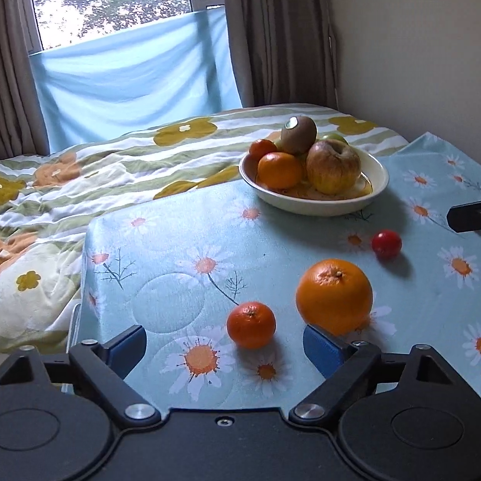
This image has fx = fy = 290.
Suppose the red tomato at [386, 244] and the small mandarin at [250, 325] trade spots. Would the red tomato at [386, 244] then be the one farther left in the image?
yes
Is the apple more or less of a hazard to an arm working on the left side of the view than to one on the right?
less
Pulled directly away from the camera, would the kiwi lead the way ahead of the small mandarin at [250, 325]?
yes
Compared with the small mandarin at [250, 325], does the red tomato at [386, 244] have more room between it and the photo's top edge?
no
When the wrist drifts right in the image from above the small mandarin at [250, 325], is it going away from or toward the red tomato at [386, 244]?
toward
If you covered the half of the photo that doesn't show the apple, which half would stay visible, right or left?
right
